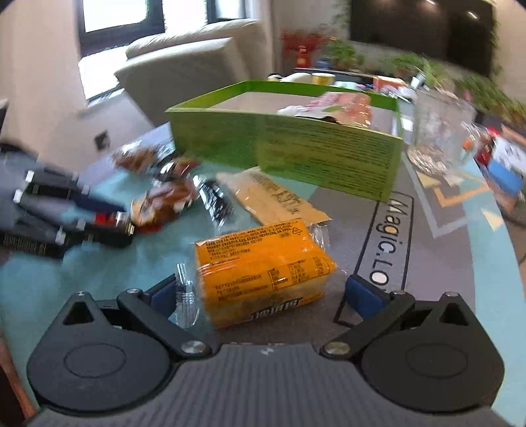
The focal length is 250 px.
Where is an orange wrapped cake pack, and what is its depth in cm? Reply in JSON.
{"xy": [260, 273], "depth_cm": 10.9}
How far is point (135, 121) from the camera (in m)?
1.183
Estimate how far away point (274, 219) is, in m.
0.193
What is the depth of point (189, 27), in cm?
137.1
